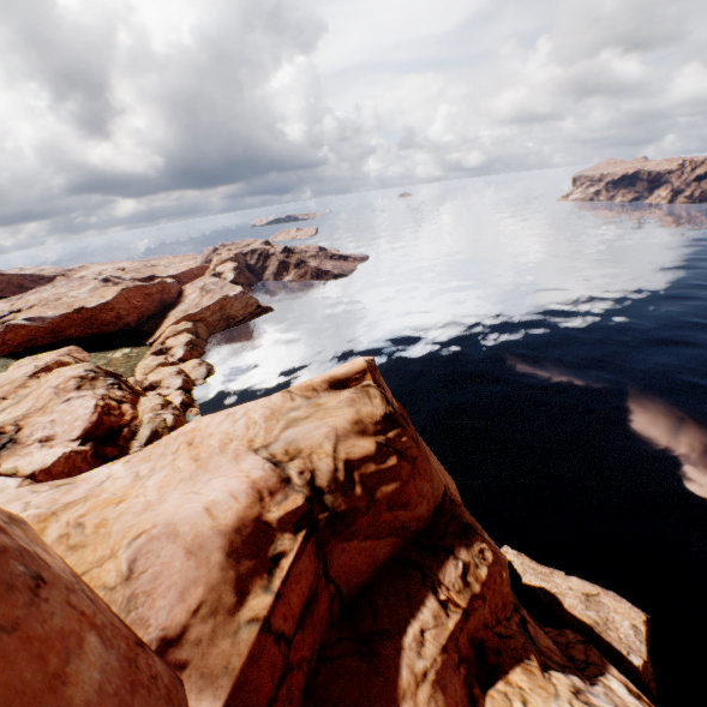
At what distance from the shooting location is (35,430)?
44.4 metres

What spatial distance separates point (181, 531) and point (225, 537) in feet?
3.81

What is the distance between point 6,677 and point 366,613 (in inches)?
444

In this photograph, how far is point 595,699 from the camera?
12.1m

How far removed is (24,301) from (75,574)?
3938 inches

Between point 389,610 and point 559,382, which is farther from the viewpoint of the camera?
point 559,382

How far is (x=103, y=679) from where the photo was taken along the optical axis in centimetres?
408

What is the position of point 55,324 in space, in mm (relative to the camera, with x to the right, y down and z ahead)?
(-55739, -5353, 73489)

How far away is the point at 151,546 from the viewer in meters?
10.2

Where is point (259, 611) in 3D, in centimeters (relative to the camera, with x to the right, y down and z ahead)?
(-234, 647, 975)

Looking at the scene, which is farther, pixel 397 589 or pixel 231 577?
pixel 397 589

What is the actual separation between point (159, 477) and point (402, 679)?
10.0m

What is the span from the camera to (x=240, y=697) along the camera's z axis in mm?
8593

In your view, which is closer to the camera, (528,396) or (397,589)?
(397,589)

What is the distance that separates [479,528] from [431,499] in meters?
2.91

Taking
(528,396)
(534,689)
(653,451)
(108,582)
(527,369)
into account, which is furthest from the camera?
(527,369)

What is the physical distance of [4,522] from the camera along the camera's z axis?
15.9ft

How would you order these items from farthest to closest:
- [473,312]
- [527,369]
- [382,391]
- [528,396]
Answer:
[473,312], [527,369], [528,396], [382,391]

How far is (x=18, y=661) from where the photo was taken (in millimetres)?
3264

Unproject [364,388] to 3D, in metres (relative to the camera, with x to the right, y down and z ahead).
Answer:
(0.51, 1.63, 17.82)

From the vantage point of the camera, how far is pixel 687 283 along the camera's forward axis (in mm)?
72150

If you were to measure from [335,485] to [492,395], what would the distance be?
4001cm

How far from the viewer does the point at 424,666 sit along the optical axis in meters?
11.1
